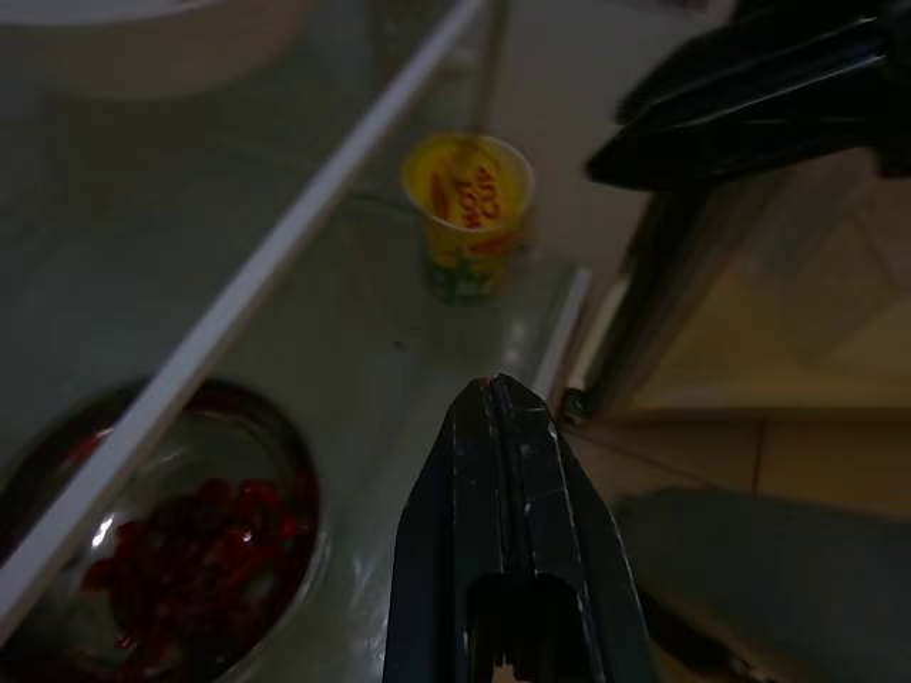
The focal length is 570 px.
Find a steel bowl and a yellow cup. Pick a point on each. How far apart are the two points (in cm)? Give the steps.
Steel bowl: pixel (229, 440), depth ≈ 32.0 cm
Yellow cup: pixel (470, 184), depth ≈ 36.4 cm
Offset across the image ≈ 20.7 cm
Depth offset = 36.4 − 32.0 = 4.4 cm
Straight-line distance = √(offset across the image² + depth offset²) = √(20.7² + 4.4²) = 21.2 cm
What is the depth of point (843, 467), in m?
0.820
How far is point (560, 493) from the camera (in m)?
0.074
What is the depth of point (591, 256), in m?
0.452
